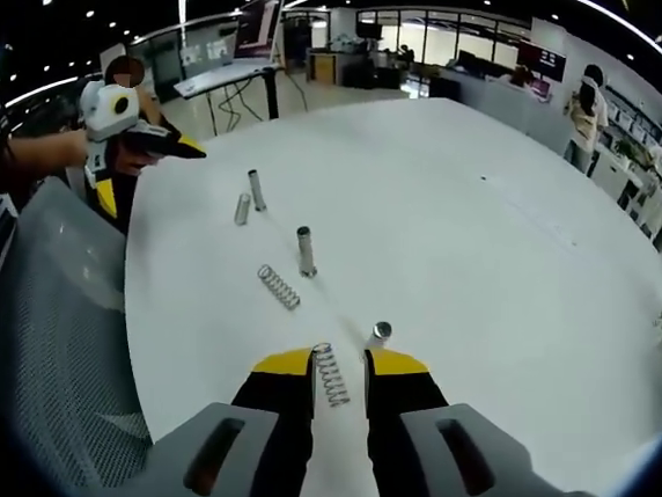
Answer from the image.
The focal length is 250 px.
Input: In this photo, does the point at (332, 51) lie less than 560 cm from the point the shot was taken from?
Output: yes
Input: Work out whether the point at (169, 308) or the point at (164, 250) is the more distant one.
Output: point at (164, 250)
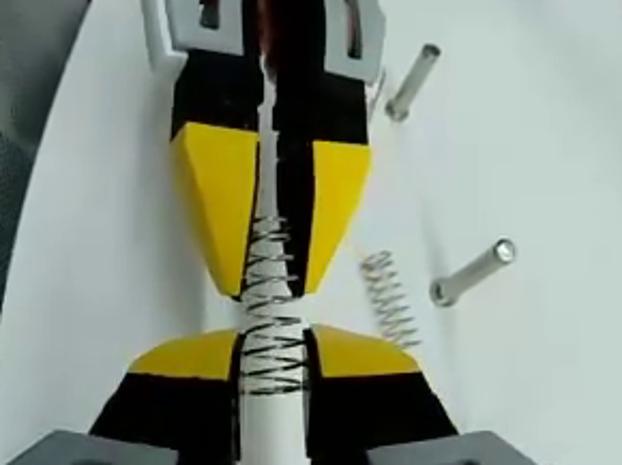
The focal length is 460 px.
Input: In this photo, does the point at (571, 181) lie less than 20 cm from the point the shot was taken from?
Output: no
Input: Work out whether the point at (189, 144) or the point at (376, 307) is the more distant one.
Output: point at (376, 307)
